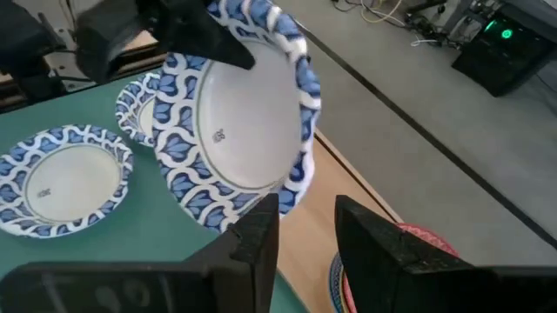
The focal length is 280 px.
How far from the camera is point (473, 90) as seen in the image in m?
2.389

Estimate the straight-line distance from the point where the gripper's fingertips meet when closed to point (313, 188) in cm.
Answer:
37.5

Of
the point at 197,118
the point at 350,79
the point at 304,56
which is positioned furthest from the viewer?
the point at 350,79

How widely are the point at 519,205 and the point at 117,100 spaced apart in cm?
221.0

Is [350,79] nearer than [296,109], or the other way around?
[296,109]

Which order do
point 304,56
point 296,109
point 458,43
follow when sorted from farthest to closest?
point 458,43
point 296,109
point 304,56

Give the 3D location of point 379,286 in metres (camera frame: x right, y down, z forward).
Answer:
(0.027, 0.035, 0.076)

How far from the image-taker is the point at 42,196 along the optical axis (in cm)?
43.5

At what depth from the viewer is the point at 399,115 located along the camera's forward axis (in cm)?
203.3

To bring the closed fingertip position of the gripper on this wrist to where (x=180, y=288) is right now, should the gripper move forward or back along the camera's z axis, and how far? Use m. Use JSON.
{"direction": "back", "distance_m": 0.073}

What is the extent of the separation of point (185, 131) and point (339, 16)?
2.837m

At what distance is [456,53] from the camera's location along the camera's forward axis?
2703 mm

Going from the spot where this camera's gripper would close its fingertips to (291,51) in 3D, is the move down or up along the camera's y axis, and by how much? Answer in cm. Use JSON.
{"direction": "up", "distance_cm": 8.9}

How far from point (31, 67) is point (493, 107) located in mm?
2859

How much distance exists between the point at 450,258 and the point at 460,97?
2713 millimetres

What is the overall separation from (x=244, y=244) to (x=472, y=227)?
6.265 ft

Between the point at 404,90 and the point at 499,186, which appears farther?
the point at 404,90

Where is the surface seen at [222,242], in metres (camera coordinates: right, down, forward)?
(-0.014, 0.021, 0.068)

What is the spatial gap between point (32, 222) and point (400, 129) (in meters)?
1.978

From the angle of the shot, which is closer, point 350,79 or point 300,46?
point 300,46

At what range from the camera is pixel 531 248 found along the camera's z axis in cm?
157.4

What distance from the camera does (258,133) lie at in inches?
10.64

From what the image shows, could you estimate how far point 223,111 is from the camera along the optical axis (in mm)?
289

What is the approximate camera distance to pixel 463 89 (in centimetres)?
236.9

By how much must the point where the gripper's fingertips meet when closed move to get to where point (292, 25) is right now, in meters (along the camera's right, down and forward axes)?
(-0.002, -0.109, 0.082)

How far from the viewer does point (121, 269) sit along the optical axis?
0.114 ft

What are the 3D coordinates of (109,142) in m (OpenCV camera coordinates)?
(-0.290, -0.026, 0.473)
